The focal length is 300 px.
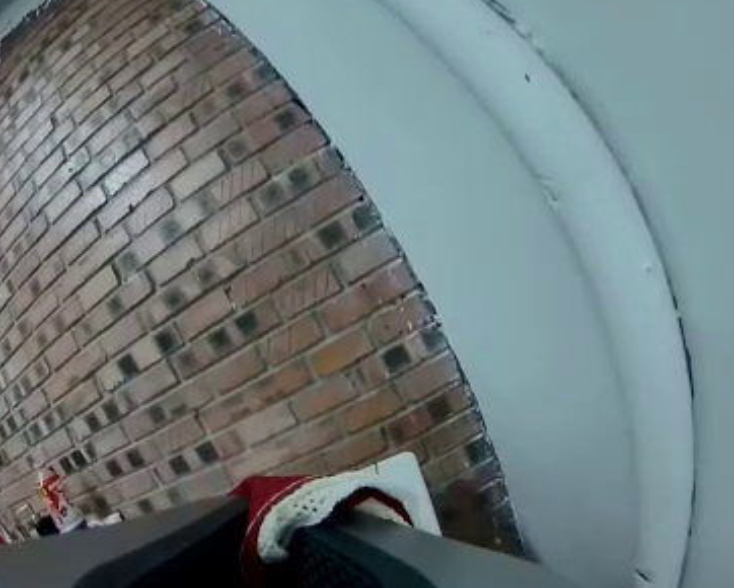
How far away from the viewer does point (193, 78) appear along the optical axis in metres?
0.532

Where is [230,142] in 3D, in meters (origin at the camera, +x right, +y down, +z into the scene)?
(-0.240, -0.299, 0.531)

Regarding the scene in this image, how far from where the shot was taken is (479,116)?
21.5 centimetres

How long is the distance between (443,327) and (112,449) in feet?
2.432

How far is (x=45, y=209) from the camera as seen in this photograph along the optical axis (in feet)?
1.532

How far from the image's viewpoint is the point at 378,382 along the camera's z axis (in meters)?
0.542

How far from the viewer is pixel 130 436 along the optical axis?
47.0cm

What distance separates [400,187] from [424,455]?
1.511 feet

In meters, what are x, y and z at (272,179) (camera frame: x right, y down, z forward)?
(-0.160, -0.213, 0.537)

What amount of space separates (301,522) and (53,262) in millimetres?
791

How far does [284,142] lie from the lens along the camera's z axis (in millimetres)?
544

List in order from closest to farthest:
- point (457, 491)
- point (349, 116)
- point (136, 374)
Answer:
point (349, 116)
point (136, 374)
point (457, 491)

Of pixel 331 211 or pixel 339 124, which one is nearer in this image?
pixel 339 124

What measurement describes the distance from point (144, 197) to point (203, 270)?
0.678 ft

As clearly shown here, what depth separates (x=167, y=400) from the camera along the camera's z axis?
48.8 centimetres

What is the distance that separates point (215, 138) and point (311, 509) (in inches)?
25.26

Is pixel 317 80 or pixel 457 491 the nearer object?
pixel 317 80

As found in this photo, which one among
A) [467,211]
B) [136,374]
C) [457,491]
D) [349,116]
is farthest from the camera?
[457,491]

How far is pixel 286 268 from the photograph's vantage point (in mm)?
531

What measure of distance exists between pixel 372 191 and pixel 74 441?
85.0 cm

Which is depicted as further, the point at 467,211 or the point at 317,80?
the point at 317,80

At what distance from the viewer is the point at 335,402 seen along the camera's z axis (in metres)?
0.530

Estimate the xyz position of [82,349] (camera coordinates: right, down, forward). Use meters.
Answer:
(-0.601, 0.099, 0.465)
